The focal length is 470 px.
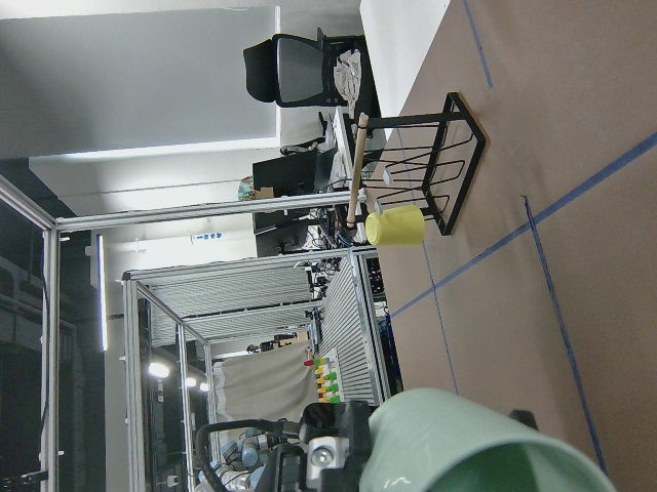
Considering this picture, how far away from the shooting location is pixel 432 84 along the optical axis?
34.52 inches

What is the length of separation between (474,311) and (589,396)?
284 mm

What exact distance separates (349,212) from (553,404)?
0.470 meters

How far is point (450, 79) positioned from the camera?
0.805 meters

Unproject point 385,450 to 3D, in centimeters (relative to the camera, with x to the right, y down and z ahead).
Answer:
(2.1, 7.6, 17.5)

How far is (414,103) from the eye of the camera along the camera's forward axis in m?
0.983

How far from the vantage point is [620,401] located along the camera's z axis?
0.493m

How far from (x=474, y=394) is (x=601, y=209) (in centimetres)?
47.8

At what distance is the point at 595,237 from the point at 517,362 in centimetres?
26.1

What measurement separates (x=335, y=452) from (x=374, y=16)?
1.572m

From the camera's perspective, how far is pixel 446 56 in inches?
31.81

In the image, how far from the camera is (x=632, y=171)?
0.443m

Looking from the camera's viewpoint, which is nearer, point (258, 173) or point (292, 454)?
point (292, 454)

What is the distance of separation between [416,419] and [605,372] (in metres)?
0.435

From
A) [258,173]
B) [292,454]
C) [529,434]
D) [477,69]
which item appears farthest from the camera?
[258,173]

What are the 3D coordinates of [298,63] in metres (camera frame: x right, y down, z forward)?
(-0.217, -1.247, 3.257)

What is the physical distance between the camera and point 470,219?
788 millimetres

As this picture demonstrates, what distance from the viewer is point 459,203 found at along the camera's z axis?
811mm

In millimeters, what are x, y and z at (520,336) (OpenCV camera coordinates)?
(272, 132, 677)

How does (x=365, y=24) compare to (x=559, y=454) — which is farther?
(x=365, y=24)

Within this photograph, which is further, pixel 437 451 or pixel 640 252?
pixel 640 252

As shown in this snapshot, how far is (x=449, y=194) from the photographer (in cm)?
84.8

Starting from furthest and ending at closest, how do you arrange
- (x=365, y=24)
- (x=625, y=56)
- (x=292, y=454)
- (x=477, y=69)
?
(x=365, y=24) → (x=477, y=69) → (x=625, y=56) → (x=292, y=454)
